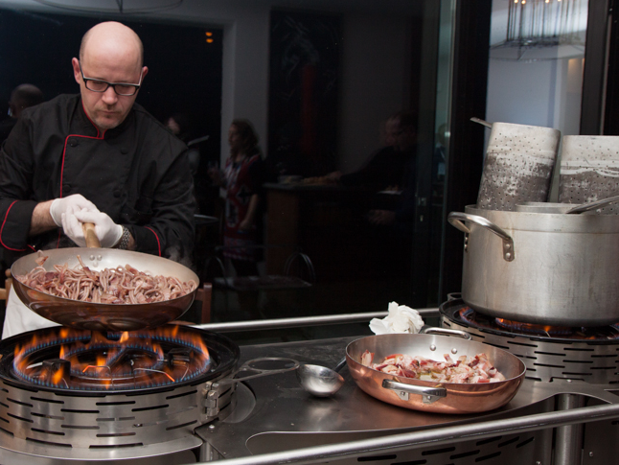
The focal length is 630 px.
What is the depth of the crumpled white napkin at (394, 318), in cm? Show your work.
Opposite edges: (369, 324), (424, 322)
Physical size: about 15.1 cm
Size in pixels = sqrt((424 - 369)^2 + (324 - 322)^2) = 55 px
Distance from the camera = focal length * physical size / size in pixels = 630 * 15.1 / 55 = 173.0 cm
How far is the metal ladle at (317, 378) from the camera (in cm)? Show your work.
Opposite edges: (296, 370), (343, 382)
Physical size: about 11.1 cm
Size in pixels = sqrt((343 - 296)^2 + (382 - 370)^2) = 49 px
Distance from the camera = focal length * physical size / size in pixels = 630 * 11.1 / 49 = 142.7 cm
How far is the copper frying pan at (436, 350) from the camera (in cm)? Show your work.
Opposite edges: (346, 364), (524, 376)
Physical size: about 39.0 cm
Size in pixels = sqrt((524 - 346)^2 + (376 - 364)^2) = 178 px
Distance from the camera = focal length * physical size / size in pixels = 630 * 39.0 / 178 = 138.0 cm
